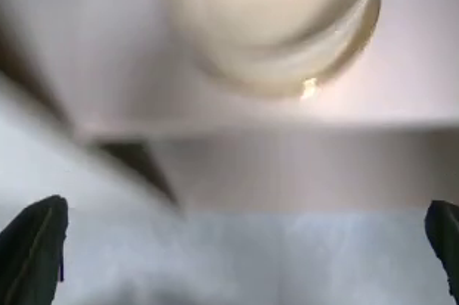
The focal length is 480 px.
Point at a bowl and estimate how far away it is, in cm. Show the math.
Location: (269, 11)
Opposite edges: (176, 29), (374, 29)
Apparent span = 374 - 176 = 198 px
Physical span ≈ 13.5 cm
Depth = focal length · physical span / apparent span = 480 · 13.5 / 198 = 32.7 cm
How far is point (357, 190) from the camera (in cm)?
61.9
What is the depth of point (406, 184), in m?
0.606
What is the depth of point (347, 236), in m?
0.729
